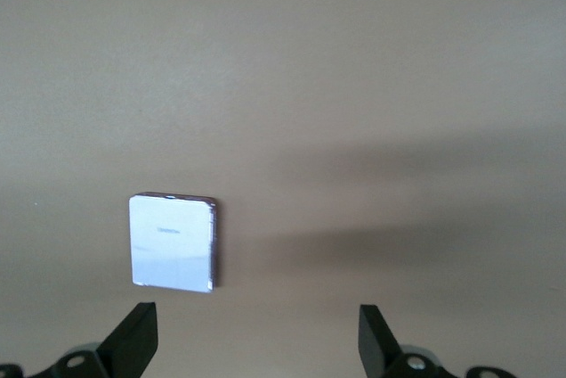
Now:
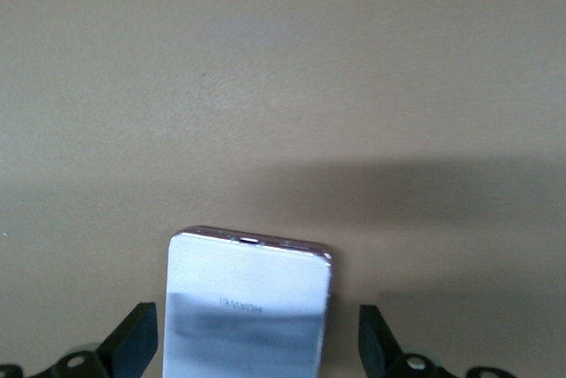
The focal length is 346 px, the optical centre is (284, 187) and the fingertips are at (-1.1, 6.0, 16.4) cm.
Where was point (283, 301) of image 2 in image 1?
[189, 228]
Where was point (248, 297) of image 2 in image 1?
[172, 226]
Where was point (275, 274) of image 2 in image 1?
[184, 213]
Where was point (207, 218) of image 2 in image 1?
[150, 187]
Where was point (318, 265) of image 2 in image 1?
[204, 208]
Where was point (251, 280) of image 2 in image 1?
[173, 217]
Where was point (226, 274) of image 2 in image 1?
[160, 215]
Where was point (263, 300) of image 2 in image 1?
[180, 228]
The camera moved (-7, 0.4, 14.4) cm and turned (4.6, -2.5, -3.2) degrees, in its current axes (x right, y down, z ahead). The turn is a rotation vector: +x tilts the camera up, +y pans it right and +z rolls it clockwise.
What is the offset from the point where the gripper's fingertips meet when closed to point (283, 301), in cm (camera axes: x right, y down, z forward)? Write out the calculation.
Same point in image 1: (189, 228)
Lens distortion: small
Without the rotation = (189, 228) rotated by (-4.6, 2.5, 3.2) degrees = (201, 251)
Shift in x = 201 - 283 = -82 px
Pixels from centre = 201 - 284 = -83 px
Depth = (focal length * move right - pixels from centre * move ahead) / shift = (346 * (-7) - (-83) * 14.4) / (-82) = (-2422 - (-1195.2)) / (-82) = -1226.8 / (-82) = 15.0 cm
Right of the camera = (x - centre x) * depth / focal length = (283 - 284) * 15.0 / 346 = 0.0 cm
Down from the camera = (y - centre y) * depth / focal length = (301 - 187) * 15.0 / 346 = 4.9 cm
Offset = (right, down, depth) - fingertips = (0.0, 4.9, 15.0) - (-1.1, 6.0, 16.4) = (1.1, -1.1, -1.4) cm
If I closed now, would that point be between the fingertips? maybe
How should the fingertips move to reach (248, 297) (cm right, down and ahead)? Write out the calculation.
Same point in image 1: (172, 226)
Lens distortion: small
Without the rotation = (172, 226) rotated by (-4.6, 2.5, 3.2) degrees = (185, 248)
Shift in x = 185 - 248 = -63 px
Pixels from centre = 185 - 284 = -99 px
Depth = (focal length * move right - pixels from centre * move ahead) / shift = (346 * (-7) - (-99) * 14.4) / (-63) = (-2422 - (-1425.6)) / (-63) = -996.4 / (-63) = 15.8 cm
Right of the camera = (x - centre x) * depth / focal length = (248 - 284) * 15.8 / 346 = -1.6 cm
Down from the camera = (y - centre y) * depth / focal length = (297 - 187) * 15.8 / 346 = 5.0 cm
Offset = (right, down, depth) - fingertips = (-1.6, 5.0, 15.8) - (-1.1, 6.0, 16.4) = (-0.5, -1.0, -0.6) cm
If I closed now, would that point be between the fingertips? maybe
